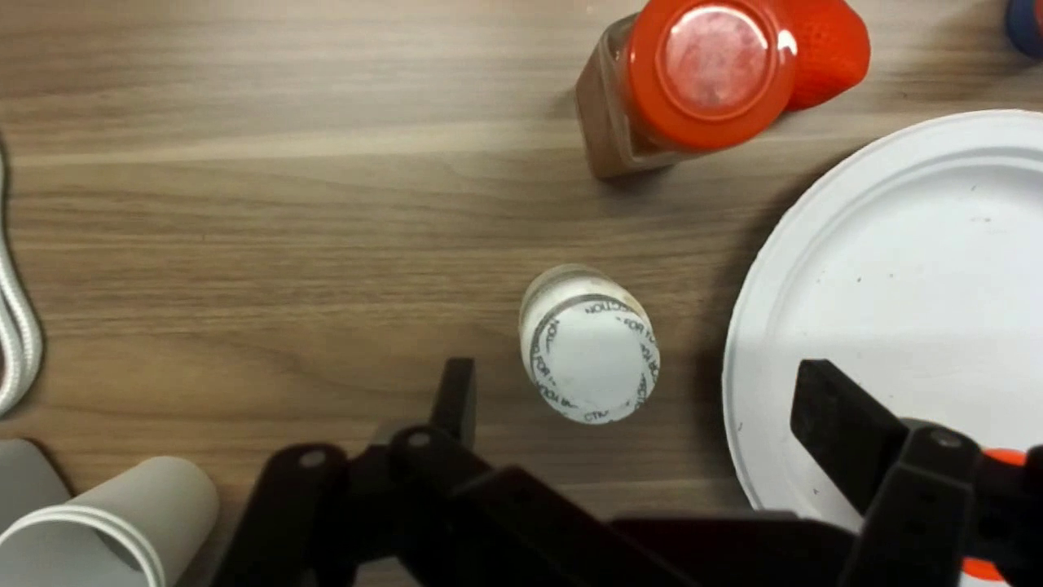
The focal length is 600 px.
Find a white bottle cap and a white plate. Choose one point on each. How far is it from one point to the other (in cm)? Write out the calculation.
White bottle cap: at (588, 339), depth ≈ 18.1 cm
White plate: at (892, 288), depth ≈ 26.6 cm
Offset in the image plane ≈ 14.5 cm
Depth offset = 26.6 - 18.1 = 8.5 cm
Total distance = √(offset in the image plane² + depth offset²) = √(14.5² + 8.5²) = 16.8 cm
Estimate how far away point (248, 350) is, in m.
0.266
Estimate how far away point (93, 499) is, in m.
0.221
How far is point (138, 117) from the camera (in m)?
0.251
